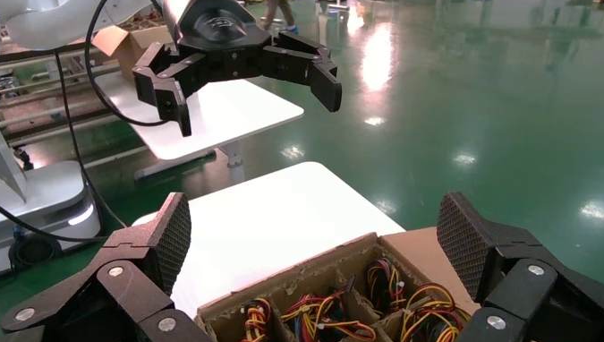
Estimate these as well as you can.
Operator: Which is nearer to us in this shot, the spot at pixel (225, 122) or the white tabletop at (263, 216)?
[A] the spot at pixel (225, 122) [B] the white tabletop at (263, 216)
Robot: [B] the white tabletop at (263, 216)
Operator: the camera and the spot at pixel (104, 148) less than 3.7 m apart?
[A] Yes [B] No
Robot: [A] Yes
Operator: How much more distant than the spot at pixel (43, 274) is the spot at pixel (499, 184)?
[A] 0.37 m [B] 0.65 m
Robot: [A] 0.37 m
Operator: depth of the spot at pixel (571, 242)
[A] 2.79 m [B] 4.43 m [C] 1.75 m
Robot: [C] 1.75 m
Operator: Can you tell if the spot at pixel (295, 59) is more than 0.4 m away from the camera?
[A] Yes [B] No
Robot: [B] No
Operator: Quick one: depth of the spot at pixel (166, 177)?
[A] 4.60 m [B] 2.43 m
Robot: [B] 2.43 m
